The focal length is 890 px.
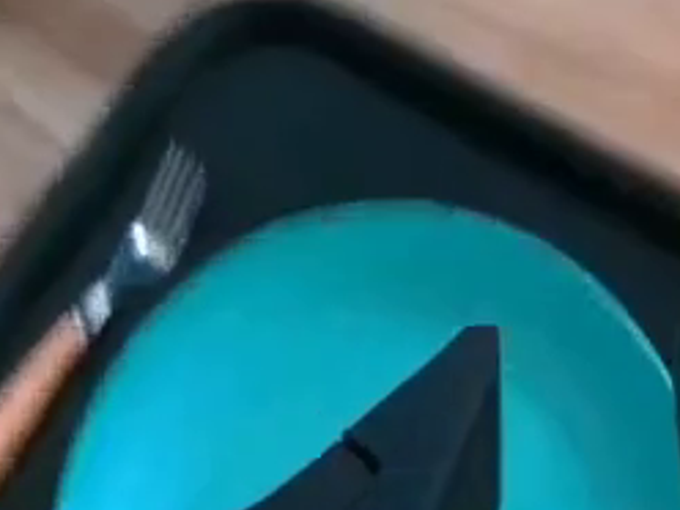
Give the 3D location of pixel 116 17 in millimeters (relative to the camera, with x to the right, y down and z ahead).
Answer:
(-113, -124, 488)

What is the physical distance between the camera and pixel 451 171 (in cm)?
38.9

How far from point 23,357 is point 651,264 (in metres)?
0.29

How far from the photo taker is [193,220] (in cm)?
43.3

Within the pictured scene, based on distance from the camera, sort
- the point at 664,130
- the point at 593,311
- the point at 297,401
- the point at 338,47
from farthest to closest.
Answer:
1. the point at 338,47
2. the point at 297,401
3. the point at 664,130
4. the point at 593,311

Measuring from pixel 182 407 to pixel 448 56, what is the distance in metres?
0.19

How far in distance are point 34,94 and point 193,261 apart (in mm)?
141

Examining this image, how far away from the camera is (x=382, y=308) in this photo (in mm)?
373

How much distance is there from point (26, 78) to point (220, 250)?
0.16 metres

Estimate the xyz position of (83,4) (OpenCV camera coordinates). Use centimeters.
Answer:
(-13.3, -13.4, 49.9)

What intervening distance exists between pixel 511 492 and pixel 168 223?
0.20 m

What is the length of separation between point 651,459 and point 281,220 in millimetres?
195

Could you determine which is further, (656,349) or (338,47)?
(338,47)

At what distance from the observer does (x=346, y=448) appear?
74 mm

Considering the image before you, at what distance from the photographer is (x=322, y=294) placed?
381 millimetres

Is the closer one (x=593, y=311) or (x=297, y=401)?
(x=593, y=311)

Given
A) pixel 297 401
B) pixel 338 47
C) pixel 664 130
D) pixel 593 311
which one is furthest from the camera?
pixel 338 47

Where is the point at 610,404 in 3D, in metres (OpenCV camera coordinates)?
(0.100, 0.056, 0.321)

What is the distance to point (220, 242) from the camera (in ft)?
1.40

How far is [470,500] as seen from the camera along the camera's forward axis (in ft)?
0.25

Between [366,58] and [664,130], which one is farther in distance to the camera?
[366,58]

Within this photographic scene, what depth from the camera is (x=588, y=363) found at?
0.33 meters

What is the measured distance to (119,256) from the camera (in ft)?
1.45
